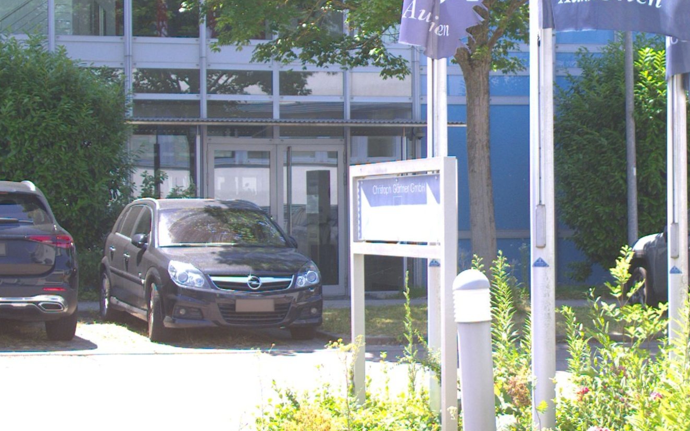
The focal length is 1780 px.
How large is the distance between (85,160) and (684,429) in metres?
18.0

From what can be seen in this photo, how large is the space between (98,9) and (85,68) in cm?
732

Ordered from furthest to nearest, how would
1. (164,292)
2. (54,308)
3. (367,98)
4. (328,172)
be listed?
(328,172) → (367,98) → (164,292) → (54,308)

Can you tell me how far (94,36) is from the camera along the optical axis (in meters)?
28.0

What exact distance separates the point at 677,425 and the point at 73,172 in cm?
1800

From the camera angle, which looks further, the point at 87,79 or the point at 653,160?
the point at 653,160

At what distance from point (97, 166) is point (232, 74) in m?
6.31

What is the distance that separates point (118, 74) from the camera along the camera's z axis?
1000 inches

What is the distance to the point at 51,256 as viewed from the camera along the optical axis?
17551mm

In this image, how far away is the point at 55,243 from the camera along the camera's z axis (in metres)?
17.6

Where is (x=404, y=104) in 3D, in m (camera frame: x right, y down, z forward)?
(1.04, -1.91, 30.91)

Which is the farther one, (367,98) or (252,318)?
(367,98)

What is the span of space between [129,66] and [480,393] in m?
21.0

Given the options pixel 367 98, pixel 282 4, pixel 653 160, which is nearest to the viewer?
pixel 282 4

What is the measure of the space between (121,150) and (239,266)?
6.66 meters

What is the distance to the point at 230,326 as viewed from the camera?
17927 millimetres

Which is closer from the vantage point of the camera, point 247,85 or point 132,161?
point 132,161

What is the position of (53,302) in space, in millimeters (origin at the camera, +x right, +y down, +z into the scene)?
(-2848, 842, 17510)

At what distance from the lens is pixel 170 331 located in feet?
60.5

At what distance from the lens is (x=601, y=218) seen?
26724 millimetres

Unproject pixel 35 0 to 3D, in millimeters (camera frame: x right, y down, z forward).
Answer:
(-5068, -3502, 29396)

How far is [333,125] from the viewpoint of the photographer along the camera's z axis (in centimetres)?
2754

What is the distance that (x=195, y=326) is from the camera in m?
18.0
